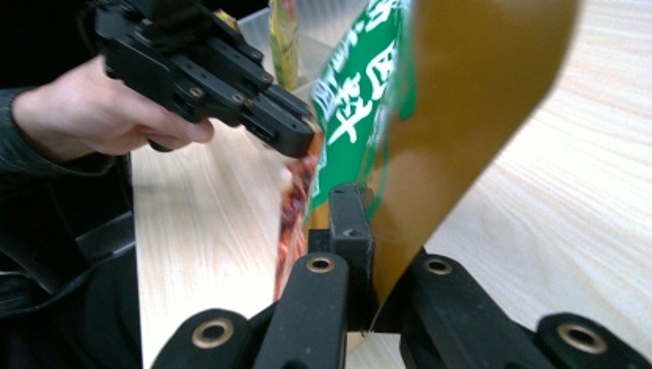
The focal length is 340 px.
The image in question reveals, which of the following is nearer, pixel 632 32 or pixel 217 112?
pixel 217 112

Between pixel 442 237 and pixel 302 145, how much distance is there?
0.11m

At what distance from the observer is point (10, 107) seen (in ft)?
0.76

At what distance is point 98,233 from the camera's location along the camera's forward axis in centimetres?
120.2

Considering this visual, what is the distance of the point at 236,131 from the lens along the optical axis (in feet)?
1.33

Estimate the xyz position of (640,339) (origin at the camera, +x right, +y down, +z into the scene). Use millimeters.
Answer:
(150, 74, 164)

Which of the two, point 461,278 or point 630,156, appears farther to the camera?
point 630,156

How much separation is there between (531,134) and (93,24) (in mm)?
318

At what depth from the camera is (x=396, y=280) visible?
2.71 inches

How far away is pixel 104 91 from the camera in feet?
0.68

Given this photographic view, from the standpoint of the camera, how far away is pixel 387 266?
73 mm

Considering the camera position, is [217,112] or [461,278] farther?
[217,112]

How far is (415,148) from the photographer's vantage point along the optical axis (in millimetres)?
66

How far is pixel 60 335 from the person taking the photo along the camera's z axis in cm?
34.2

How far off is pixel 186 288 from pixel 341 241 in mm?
223

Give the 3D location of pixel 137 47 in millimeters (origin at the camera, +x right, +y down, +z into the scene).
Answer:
(-102, -74, 183)

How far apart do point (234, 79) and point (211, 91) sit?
0.04 metres

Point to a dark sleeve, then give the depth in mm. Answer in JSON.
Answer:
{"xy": [13, 148], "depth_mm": 241}
